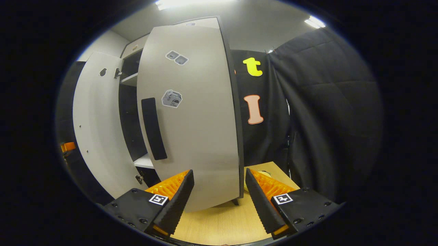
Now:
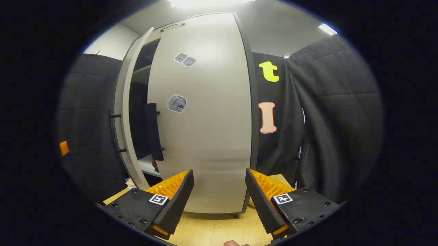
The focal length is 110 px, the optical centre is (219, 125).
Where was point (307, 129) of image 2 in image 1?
[292, 118]
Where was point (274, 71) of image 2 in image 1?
[257, 66]
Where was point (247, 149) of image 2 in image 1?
[234, 131]
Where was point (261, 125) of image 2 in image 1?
[248, 117]
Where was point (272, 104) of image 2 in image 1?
[257, 97]
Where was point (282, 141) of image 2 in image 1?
[270, 130]
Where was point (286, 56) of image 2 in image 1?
[269, 51]
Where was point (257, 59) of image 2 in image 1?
[240, 57]
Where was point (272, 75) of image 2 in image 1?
[256, 70]
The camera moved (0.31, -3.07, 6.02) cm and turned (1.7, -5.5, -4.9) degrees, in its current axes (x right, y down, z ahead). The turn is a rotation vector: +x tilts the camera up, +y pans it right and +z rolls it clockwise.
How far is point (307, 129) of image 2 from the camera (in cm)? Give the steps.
Match in image 1: (292, 118)
Lens distortion: too large to triangulate
Depth ~ 70.7 cm
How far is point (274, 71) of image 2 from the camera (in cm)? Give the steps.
Match in image 1: (257, 66)
Lens distortion: too large to triangulate
Depth ~ 91.5 cm
